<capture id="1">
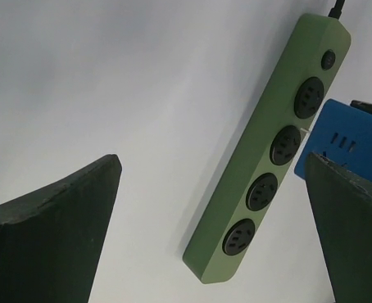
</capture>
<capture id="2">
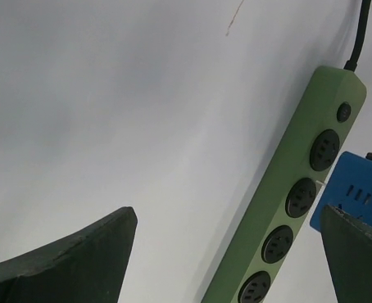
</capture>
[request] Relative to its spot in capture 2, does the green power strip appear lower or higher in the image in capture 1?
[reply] Higher.
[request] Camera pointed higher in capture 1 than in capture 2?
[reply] No.
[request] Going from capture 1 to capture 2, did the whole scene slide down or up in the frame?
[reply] Down.
